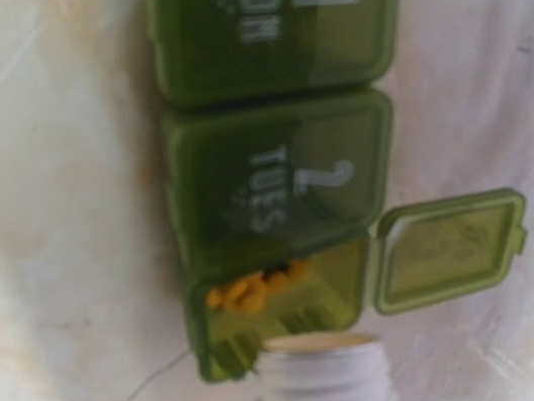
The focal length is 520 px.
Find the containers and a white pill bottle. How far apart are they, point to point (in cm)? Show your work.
Containers: at (273, 152), depth ≈ 8.1 cm
White pill bottle: at (322, 385), depth ≈ 7.8 cm
Difference across the image ≈ 3.7 cm
Depth difference = 8.1 - 7.8 = 0.3 cm
Straight-line distance = sqrt(difference across the image^2 + depth difference^2) = sqrt(3.7^2 + 0.3^2) = 3.7 cm
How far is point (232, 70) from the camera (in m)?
0.07
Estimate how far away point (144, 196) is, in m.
0.10
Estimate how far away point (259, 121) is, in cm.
7.7
